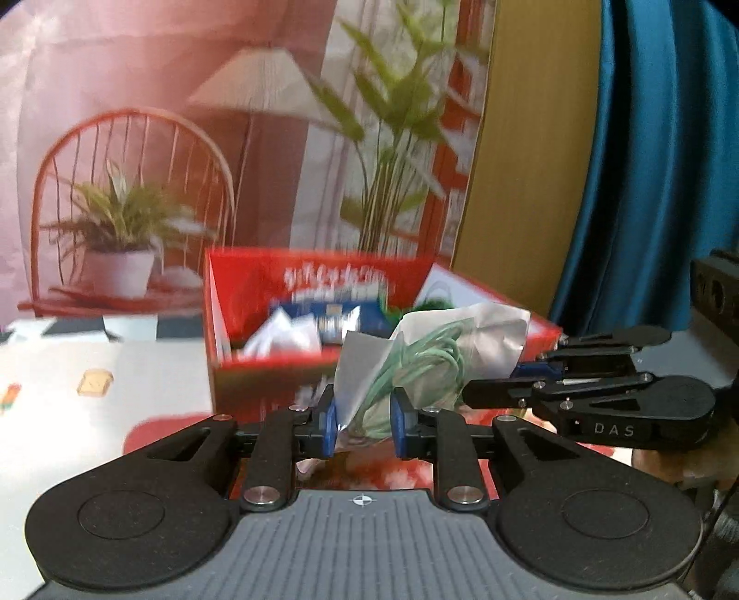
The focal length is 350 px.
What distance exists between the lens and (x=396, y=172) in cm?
67.5

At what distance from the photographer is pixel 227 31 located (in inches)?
16.67

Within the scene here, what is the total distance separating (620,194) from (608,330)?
1.056 feet

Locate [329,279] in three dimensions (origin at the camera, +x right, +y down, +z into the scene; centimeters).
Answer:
(-4.6, -3.1, 42.5)

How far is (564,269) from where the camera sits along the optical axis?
0.751 m

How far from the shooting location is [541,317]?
2.667ft

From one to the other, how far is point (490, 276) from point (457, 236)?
13.4 cm

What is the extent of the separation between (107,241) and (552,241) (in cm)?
97.5

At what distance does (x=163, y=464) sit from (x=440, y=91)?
78.3cm

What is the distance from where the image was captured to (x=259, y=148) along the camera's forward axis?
552 mm

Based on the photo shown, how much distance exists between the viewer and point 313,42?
0.492 meters

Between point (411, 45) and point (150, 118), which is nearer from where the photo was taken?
point (150, 118)

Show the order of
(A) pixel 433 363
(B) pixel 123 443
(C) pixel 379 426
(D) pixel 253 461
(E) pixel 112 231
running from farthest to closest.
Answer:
(E) pixel 112 231, (B) pixel 123 443, (A) pixel 433 363, (C) pixel 379 426, (D) pixel 253 461

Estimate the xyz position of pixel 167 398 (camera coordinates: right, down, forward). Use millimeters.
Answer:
(-206, 97, 303)

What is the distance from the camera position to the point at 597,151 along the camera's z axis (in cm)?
61.2

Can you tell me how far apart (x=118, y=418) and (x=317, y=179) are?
53.1cm

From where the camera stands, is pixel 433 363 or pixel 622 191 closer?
pixel 433 363

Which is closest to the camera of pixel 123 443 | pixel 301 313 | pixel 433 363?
pixel 433 363

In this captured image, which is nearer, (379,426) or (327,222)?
(379,426)

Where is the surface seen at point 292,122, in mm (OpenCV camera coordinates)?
(-134, -334, 553)

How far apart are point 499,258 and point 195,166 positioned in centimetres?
70.6

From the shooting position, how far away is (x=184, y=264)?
58.1cm

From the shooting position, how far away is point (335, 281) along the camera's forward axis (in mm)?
430
